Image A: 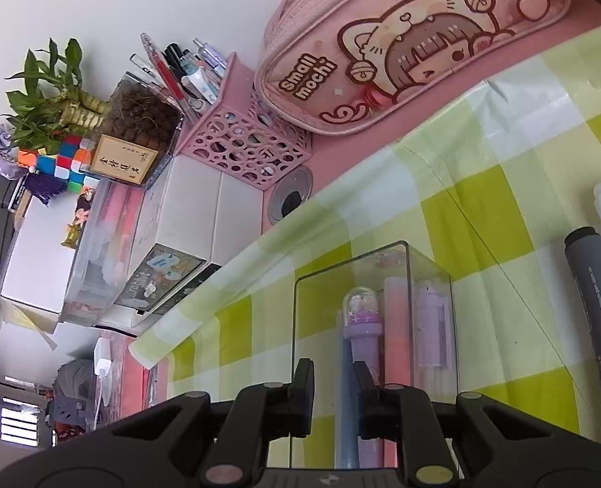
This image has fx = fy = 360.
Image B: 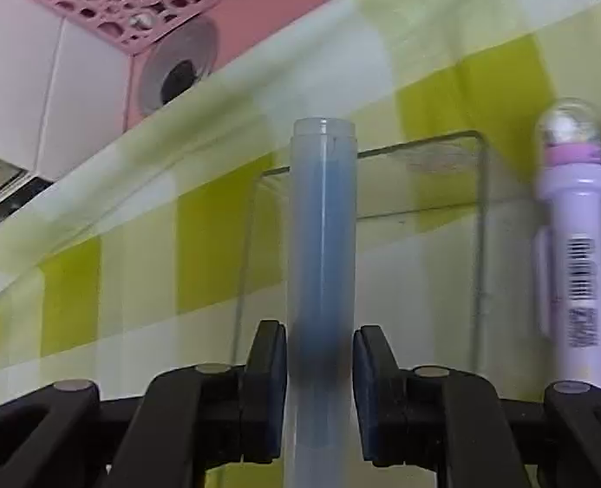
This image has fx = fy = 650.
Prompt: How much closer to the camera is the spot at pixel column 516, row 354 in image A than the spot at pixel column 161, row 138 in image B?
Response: 12.3 centimeters.

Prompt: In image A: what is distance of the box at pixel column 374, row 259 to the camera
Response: 16.4 centimeters.

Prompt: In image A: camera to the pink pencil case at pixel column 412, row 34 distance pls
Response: 18.2 centimeters.

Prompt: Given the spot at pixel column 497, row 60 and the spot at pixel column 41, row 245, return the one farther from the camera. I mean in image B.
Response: The spot at pixel column 41, row 245.

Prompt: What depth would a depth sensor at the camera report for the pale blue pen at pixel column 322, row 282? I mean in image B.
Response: 12.7 centimeters.

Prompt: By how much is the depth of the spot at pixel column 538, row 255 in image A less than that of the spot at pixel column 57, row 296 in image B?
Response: 18.7 centimeters.

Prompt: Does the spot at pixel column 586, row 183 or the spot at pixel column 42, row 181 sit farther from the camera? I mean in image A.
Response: The spot at pixel column 42, row 181.

